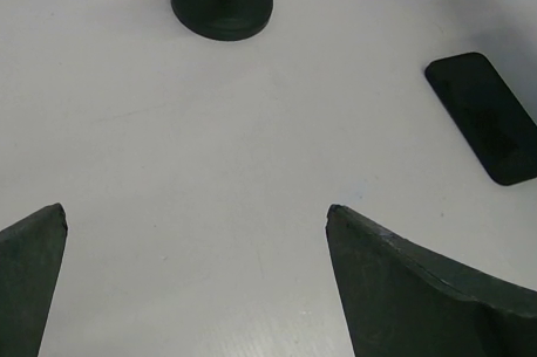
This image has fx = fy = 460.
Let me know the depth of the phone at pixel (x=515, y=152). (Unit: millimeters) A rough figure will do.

450

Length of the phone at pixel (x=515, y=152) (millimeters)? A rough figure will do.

149

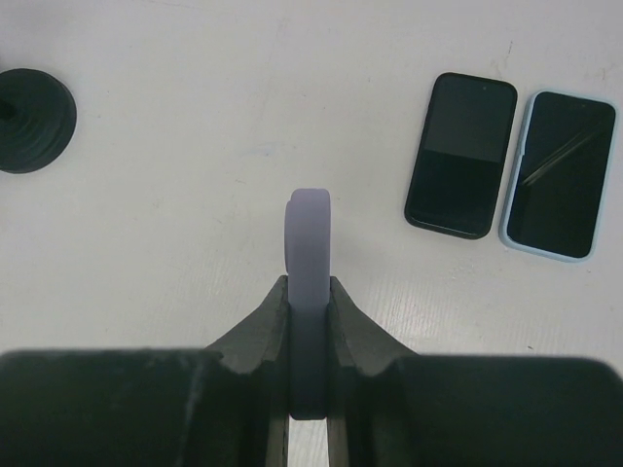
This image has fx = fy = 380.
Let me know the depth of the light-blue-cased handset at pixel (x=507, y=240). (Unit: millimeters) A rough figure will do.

325

